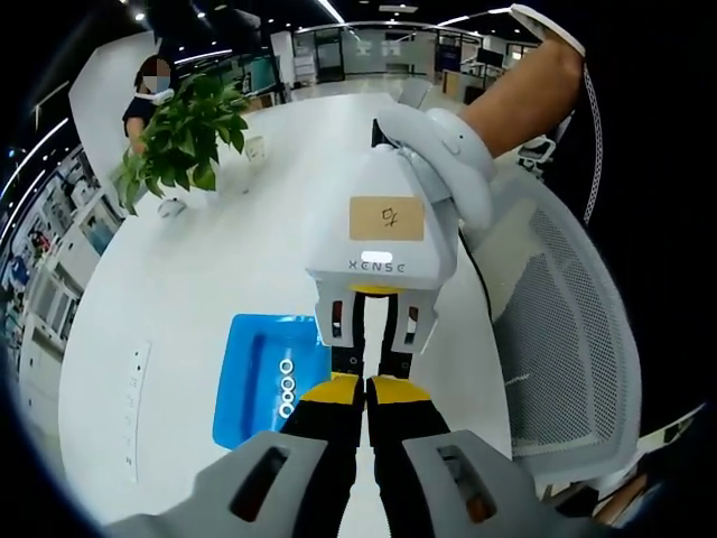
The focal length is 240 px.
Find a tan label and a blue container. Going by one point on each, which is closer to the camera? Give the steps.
Tan label: at (379, 218), depth ≈ 8.0 cm
Blue container: at (277, 358), depth ≈ 28.1 cm
Compare the depths: 8.0 < 28.1
Closer: tan label
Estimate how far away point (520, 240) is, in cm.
31.3
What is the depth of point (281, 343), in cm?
29.3
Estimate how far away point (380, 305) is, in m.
0.33
